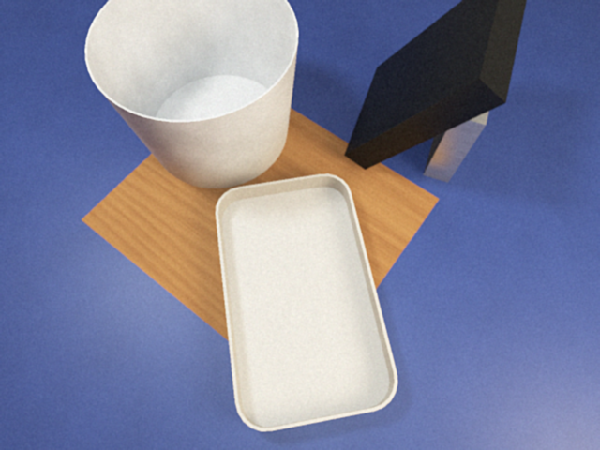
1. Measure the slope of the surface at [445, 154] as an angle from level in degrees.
90°
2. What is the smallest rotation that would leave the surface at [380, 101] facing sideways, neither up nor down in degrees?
31°
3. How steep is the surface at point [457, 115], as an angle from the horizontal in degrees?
90°
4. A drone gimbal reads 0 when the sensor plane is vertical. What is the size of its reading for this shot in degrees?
66°
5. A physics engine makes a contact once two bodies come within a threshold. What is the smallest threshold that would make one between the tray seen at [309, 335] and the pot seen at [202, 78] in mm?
16 millimetres
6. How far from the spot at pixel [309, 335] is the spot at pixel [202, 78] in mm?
371 millimetres
